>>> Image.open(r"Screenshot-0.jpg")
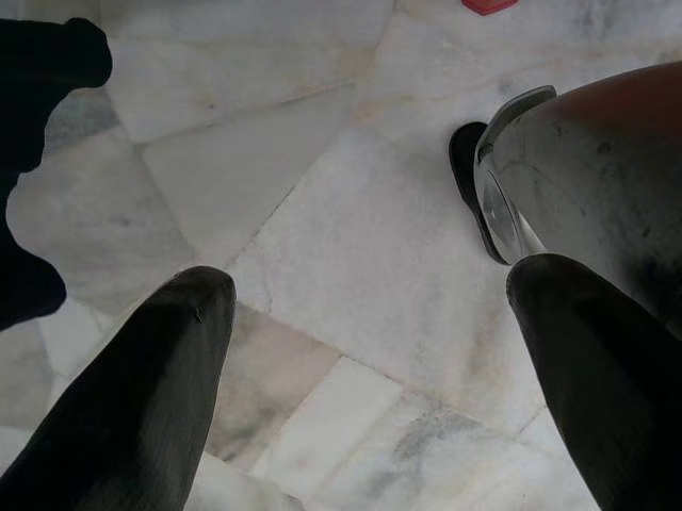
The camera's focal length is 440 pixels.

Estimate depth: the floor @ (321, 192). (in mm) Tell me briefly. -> Close to 612mm.
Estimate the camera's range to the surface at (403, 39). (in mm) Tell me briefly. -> Roughly 548mm from the viewpoint.
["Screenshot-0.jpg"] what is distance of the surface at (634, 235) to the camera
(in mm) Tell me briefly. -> 101mm, roughly.
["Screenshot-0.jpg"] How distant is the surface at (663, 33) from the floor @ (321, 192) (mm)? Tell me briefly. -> Roughly 452mm.
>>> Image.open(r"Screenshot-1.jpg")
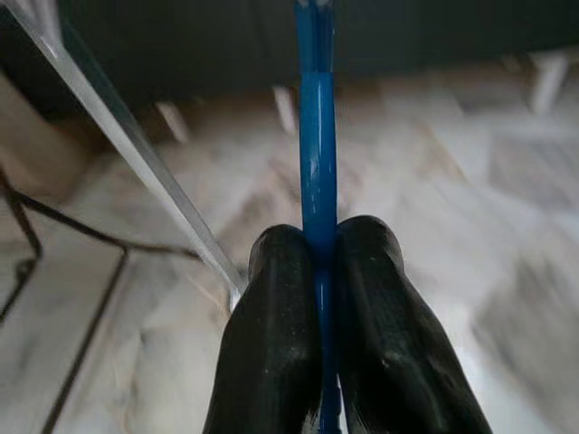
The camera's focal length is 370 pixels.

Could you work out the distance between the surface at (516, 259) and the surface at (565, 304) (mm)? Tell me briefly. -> Just about 122mm.
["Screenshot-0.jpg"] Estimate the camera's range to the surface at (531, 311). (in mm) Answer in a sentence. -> It's about 90mm away.
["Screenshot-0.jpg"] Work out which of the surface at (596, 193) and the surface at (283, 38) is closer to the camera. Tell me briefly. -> The surface at (596, 193), I think.
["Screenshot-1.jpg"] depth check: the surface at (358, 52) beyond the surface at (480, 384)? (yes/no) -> yes
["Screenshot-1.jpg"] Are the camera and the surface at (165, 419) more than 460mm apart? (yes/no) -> yes
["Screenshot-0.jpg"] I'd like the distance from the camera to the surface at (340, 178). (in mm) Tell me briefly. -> Maybe 604mm.
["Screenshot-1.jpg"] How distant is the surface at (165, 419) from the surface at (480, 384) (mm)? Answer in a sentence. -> The distance is about 614mm.
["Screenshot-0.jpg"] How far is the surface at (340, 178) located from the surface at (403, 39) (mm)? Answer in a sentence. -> I get 193mm.
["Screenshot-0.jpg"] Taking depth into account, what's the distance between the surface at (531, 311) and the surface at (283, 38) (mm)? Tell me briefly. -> Approximately 577mm.
